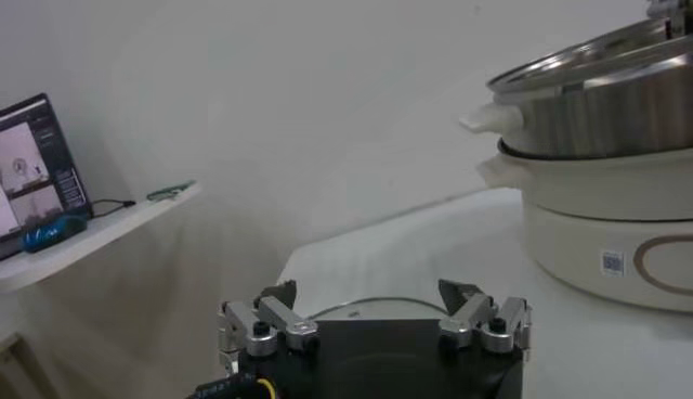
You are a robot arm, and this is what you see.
- what depth is the point at x=134, y=287 at
[cm]
- The range from the camera to the point at x=134, y=287 is 84.9 cm.
- How far does the camera sit from the point at x=256, y=72, in cm?
- The distance from the camera to the point at x=256, y=72 is 68.5 cm.
- Estimate depth: the point at x=101, y=373. [cm]
- The camera sees the point at x=101, y=373 at a depth of 93.4 cm.
- Report the depth difference of the point at x=159, y=337 with respect to the point at x=352, y=102. [cm]
- The depth gap between the point at x=352, y=102 and the farther point at x=159, y=337 is 19.8 cm.
- Quick one: depth of the point at x=243, y=39, in cm?
- Looking through the camera, the point at x=243, y=39 is about 67.0 cm away.
- How far away does the point at x=548, y=26 sit from the point where this was shot, in cm?
- The camera is separated from the point at x=548, y=26 by 61.8 cm.
- Could you work out the distance between the point at x=256, y=72 and the point at x=159, y=337, in cm?
- The point at x=159, y=337 lies at a distance from the point at x=256, y=72 of about 68.9 cm.
